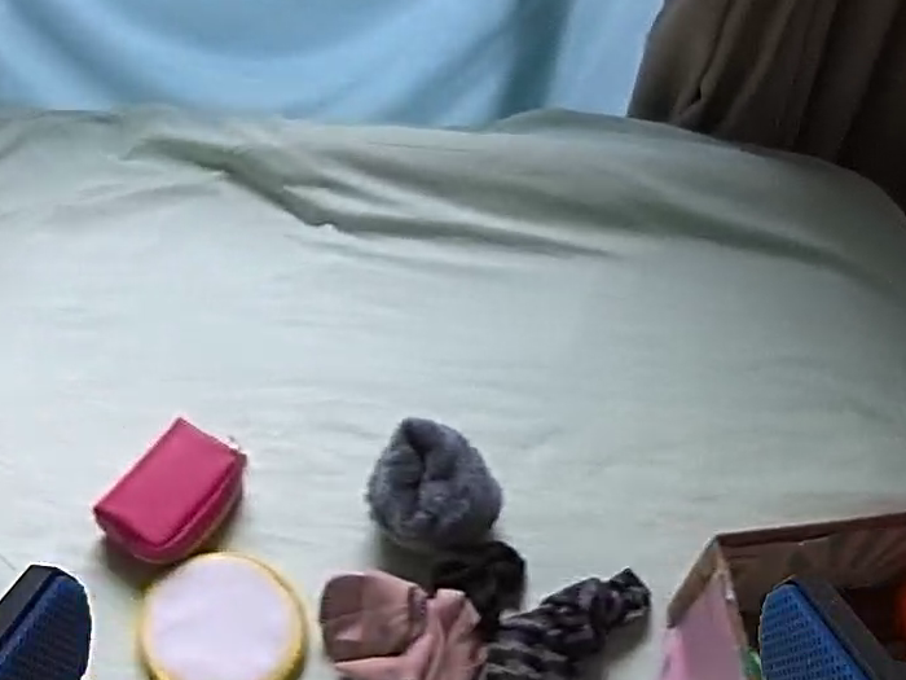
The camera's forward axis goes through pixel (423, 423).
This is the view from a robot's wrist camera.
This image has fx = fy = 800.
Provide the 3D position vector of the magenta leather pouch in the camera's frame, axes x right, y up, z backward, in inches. -6.5, -3.7, -19.7
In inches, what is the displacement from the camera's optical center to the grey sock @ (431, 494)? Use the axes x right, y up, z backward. 0.2, -3.4, -19.6
